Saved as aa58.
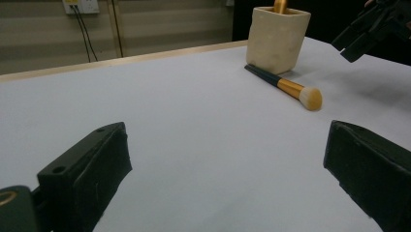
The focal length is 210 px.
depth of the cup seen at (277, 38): 13.9 in.
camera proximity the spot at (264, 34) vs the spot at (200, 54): The spot at (264, 34).
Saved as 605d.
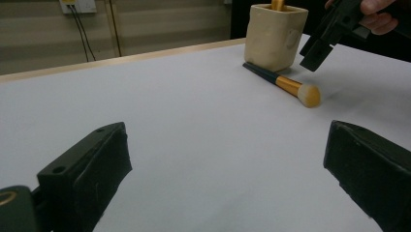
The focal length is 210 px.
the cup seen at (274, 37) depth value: 14.0 in.
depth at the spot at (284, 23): 13.4 in.
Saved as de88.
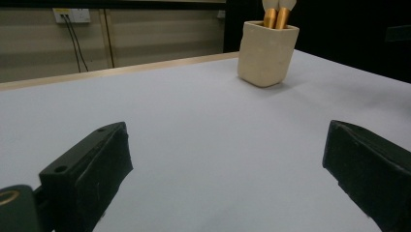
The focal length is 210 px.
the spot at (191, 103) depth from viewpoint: 13.1 in.
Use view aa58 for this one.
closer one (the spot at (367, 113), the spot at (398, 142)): The spot at (398, 142).
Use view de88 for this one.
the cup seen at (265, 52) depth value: 14.4 in.
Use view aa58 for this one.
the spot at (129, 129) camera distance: 9.8 in.
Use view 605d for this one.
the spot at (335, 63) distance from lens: 18.2 in.
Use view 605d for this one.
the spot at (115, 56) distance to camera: 56.0 in.
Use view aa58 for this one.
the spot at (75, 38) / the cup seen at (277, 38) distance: 50.5 in.
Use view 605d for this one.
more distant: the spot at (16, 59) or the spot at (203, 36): The spot at (203, 36).
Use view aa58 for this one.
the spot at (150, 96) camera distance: 12.4 in.
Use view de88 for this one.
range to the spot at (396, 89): 17.8 in.
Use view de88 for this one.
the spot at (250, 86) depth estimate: 16.0 in.
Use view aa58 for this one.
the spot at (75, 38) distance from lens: 48.2 in.
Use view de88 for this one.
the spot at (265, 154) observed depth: 9.6 in.
